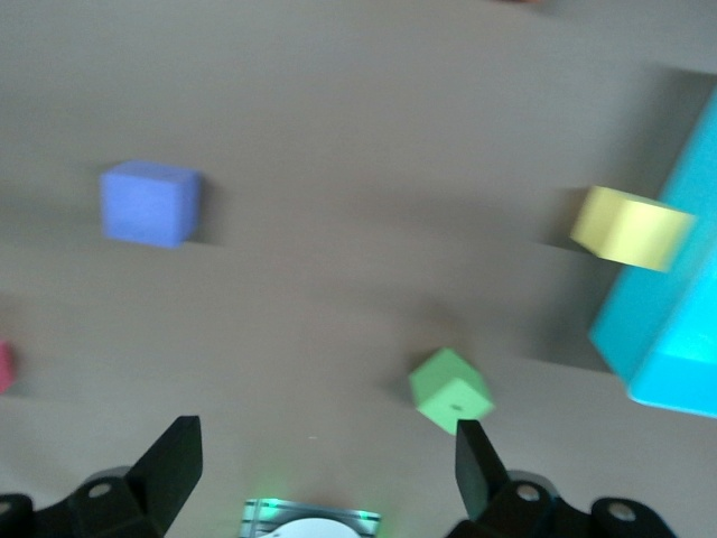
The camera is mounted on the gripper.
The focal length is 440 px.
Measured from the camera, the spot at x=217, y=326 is 49.7 cm away.
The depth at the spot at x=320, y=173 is 43.1 cm.
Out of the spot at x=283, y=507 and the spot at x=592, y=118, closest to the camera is the spot at x=592, y=118.
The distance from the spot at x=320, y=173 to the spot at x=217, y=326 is 21.4 cm.
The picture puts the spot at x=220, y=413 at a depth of 54.8 cm.
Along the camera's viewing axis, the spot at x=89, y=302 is 47.7 cm out.
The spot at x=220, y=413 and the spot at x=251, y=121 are 35.9 cm apart.
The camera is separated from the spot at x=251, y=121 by 40.8 cm.
